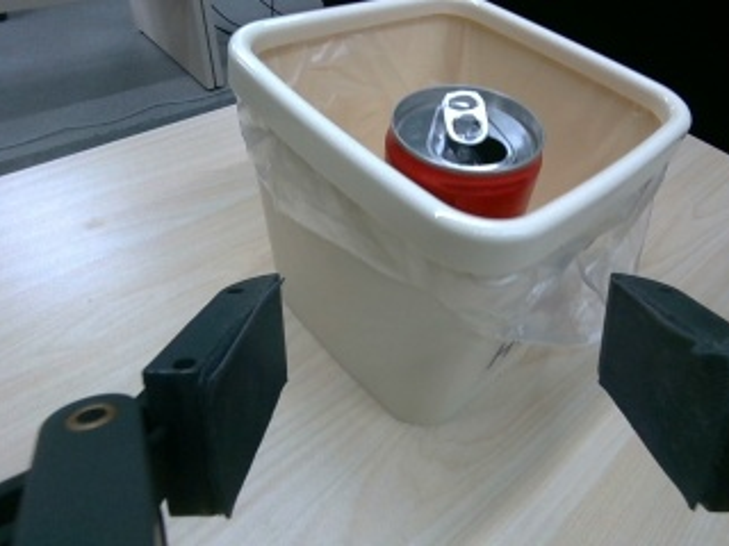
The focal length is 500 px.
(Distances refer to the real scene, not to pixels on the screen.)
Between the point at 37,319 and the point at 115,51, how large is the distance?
1799 mm

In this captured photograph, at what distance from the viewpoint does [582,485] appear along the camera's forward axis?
0.24 meters

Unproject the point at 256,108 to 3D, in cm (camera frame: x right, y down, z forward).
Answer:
(-4.1, -6.3, 19.3)

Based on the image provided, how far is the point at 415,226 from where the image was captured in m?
0.15

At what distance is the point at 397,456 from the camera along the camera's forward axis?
0.813 feet

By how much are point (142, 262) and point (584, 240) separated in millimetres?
264

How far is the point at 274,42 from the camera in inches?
8.61

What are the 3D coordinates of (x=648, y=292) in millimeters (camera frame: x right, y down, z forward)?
(52, 4, 86)

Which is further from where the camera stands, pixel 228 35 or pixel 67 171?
pixel 228 35

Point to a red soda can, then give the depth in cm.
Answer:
[468,155], 16.2 cm

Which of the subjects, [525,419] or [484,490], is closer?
[484,490]

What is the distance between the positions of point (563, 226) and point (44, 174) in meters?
0.37

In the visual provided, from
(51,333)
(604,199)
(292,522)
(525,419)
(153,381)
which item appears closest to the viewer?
(153,381)

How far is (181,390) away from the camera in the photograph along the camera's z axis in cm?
6.8

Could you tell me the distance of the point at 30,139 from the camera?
1413 mm

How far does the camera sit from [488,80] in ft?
0.92

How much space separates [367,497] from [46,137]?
1.55 metres

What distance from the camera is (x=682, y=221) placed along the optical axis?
1.255 feet
